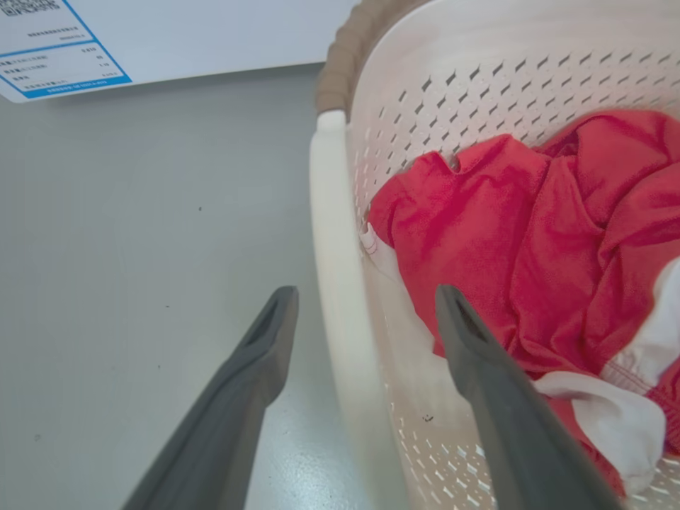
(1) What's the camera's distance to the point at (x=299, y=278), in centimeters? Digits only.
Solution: 24.0
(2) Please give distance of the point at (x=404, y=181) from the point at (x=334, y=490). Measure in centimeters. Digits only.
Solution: 20.2
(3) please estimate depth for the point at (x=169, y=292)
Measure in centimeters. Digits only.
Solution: 23.8
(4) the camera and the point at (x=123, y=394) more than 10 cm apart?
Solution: Yes
